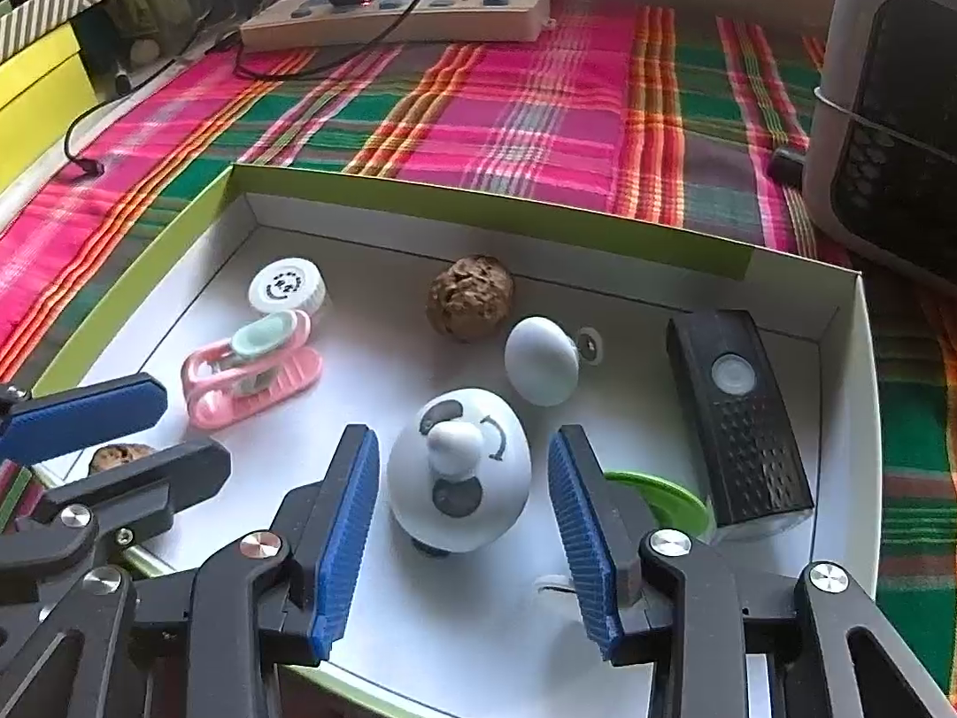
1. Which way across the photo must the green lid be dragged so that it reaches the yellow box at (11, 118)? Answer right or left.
left
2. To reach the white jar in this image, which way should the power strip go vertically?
down
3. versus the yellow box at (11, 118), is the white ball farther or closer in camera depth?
closer
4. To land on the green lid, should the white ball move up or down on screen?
down
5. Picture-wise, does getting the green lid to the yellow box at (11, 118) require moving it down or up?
up
